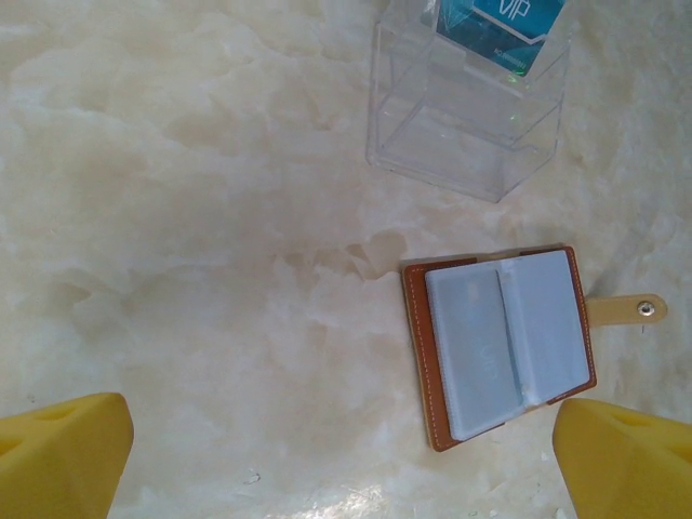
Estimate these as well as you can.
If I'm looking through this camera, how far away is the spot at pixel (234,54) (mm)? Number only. 213
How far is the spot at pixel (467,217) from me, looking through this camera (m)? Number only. 0.276
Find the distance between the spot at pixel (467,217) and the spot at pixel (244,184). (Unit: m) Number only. 0.147
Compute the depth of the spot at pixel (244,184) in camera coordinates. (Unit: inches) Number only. 8.1
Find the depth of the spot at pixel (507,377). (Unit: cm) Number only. 25.8
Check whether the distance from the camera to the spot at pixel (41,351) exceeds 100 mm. Yep.
